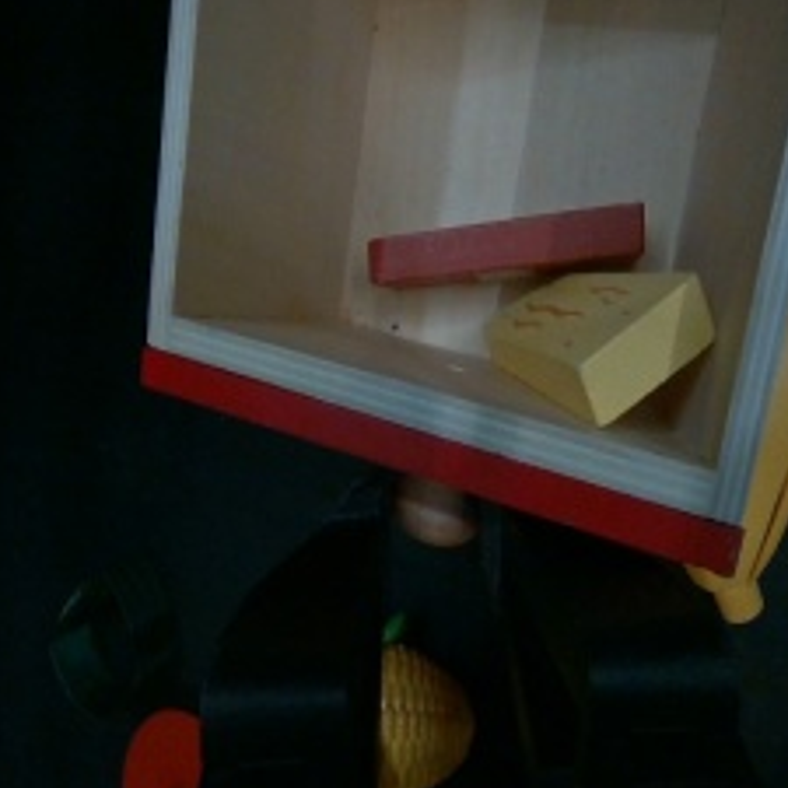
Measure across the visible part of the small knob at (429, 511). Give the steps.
Physical size ~ 1.8 cm
Edges: (396, 505), (475, 521)
Apparent size = sqrt((475 - 396)**2 + (521 - 505)**2) = 81 px
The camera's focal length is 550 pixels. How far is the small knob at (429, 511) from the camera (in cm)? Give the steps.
Depth = focal length * physical size / apparent size = 550 * 1.8 / 81 = 12.2 cm
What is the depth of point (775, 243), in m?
0.08
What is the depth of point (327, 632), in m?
0.08
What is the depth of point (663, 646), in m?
0.07
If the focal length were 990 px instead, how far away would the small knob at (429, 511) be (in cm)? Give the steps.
Depth = focal length * physical size / apparent size = 990 * 1.8 / 81 = 22.0 cm
